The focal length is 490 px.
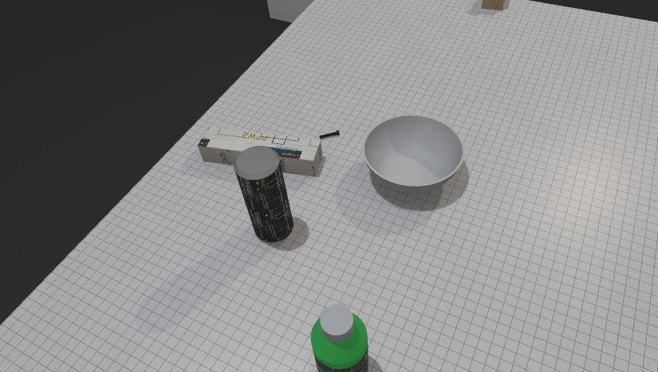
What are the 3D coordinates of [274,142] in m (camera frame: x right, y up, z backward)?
(-0.079, 0.063, -0.718)

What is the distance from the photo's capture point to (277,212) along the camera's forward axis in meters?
0.599

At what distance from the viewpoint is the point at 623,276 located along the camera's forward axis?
0.578 meters

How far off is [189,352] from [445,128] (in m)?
0.445

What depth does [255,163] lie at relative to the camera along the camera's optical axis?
555 millimetres

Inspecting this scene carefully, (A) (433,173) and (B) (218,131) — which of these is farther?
(B) (218,131)

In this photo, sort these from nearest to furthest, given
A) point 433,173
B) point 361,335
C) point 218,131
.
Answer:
point 361,335 < point 433,173 < point 218,131

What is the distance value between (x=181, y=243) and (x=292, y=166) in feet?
0.612

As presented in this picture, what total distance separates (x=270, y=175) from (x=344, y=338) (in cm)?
20.1

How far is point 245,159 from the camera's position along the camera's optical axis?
560 millimetres

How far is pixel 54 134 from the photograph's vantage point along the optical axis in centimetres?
177.6

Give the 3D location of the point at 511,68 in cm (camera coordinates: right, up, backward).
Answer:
(31.5, 20.4, -84.6)

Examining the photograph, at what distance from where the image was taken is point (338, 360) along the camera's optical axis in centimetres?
45.1

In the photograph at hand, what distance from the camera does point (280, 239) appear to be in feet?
2.094

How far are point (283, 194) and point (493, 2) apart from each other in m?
0.642

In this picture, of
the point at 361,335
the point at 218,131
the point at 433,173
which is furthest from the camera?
the point at 218,131

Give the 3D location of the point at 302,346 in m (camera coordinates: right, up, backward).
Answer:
(-0.030, -0.180, -0.551)

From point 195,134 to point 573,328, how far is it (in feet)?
1.968

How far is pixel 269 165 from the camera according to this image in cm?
55.2

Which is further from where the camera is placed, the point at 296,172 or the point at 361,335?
the point at 296,172

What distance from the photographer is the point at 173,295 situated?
606 millimetres

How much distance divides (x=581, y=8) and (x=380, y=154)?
1807 millimetres
